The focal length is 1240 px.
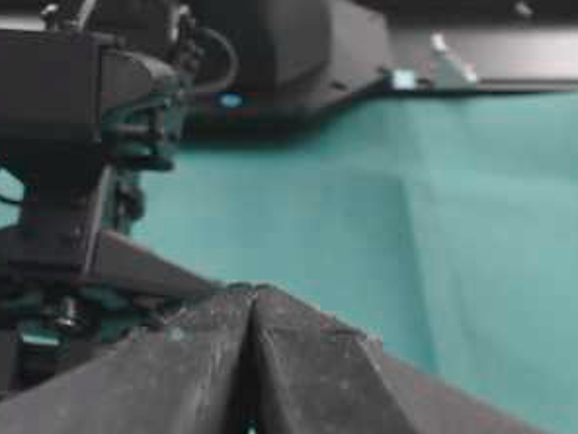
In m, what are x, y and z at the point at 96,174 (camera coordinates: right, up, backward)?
(-0.056, 0.012, -0.361)

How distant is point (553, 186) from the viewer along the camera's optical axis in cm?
63.1

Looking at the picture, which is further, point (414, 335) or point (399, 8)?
point (399, 8)

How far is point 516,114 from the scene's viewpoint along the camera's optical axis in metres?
0.68

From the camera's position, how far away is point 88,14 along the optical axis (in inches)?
18.28

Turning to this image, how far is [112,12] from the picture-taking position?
18.49 inches

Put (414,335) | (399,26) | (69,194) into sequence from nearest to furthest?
(69,194) < (414,335) < (399,26)

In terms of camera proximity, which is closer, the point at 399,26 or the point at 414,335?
the point at 414,335

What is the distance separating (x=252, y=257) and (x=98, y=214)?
0.21m

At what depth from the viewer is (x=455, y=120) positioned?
67.5 centimetres

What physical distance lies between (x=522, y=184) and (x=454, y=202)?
0.135 feet

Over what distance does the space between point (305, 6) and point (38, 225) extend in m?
0.33

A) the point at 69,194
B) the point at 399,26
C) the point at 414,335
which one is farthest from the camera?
the point at 399,26

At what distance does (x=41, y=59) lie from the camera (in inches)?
13.11

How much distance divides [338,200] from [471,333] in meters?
0.11

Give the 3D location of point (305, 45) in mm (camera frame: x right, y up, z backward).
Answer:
(9, 91, -669)

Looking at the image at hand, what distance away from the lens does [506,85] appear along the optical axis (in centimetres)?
71.1

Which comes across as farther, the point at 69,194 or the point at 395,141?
the point at 395,141

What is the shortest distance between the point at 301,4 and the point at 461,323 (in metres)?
0.21

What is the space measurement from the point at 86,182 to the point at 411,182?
291 millimetres

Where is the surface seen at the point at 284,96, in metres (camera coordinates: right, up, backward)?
(-0.003, 0.063, -0.659)

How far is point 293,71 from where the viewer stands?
0.67 metres

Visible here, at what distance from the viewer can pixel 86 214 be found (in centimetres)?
36.2
